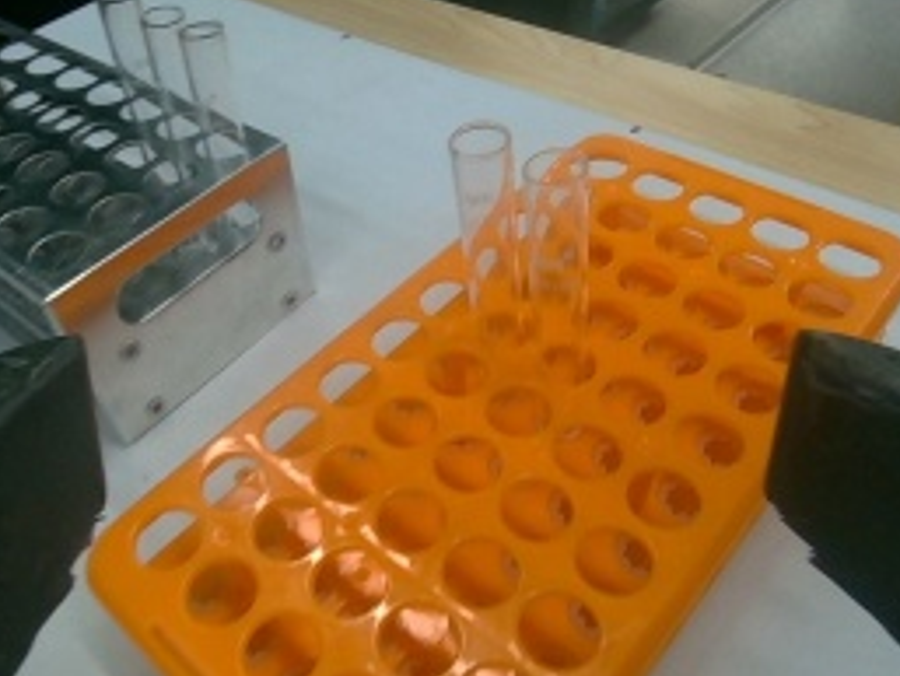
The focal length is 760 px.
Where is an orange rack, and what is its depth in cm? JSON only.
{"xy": [404, 576], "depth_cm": 18.4}
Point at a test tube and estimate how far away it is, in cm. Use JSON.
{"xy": [481, 155], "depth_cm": 18.3}
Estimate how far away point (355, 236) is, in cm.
34.6
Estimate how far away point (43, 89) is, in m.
0.311
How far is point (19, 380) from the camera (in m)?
0.077
